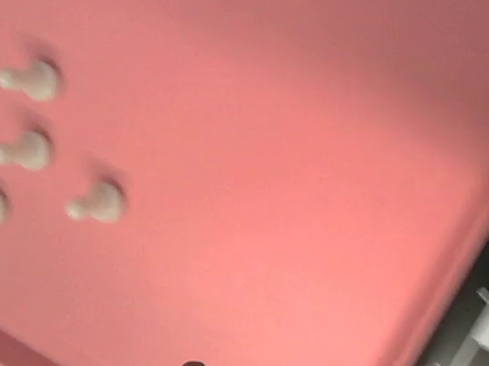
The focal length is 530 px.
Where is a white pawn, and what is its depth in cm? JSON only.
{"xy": [38, 80], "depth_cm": 20.6}
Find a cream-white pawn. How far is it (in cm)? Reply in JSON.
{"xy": [103, 205], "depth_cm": 21.2}
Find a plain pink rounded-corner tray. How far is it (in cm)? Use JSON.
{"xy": [317, 83], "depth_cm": 18.8}
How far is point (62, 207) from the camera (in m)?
0.221
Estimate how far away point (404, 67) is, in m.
0.180
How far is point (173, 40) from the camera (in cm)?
19.8
